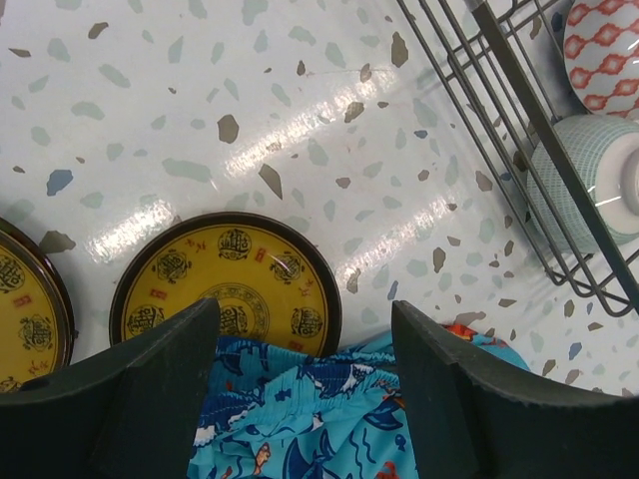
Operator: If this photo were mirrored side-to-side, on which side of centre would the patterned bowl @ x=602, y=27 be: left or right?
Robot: Left.
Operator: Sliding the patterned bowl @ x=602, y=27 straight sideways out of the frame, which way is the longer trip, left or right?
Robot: Left.
